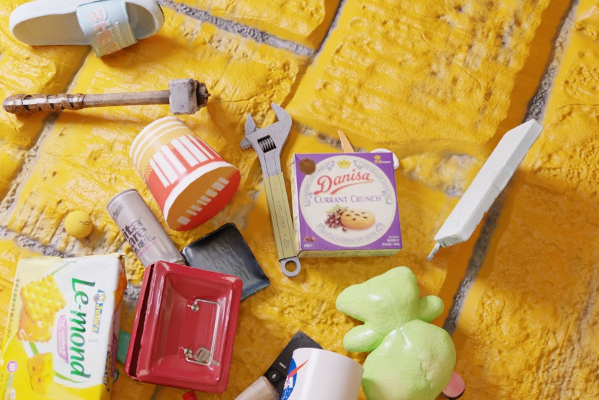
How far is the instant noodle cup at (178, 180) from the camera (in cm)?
94.6
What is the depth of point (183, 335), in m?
0.821
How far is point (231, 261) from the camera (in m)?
0.935
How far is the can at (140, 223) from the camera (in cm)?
95.0
